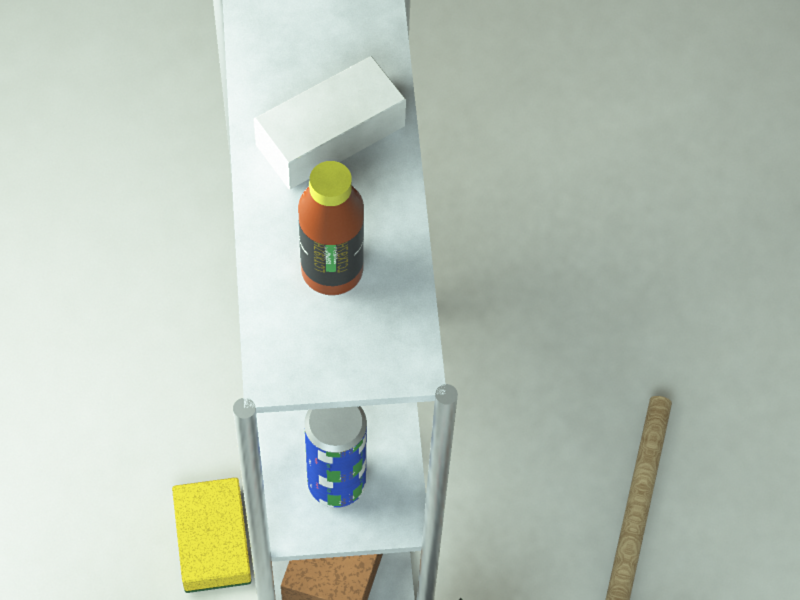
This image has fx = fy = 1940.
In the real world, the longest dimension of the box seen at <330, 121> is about 0.12 meters.
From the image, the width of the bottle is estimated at 0.05 meters.
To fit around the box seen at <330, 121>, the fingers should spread 0.06 meters.
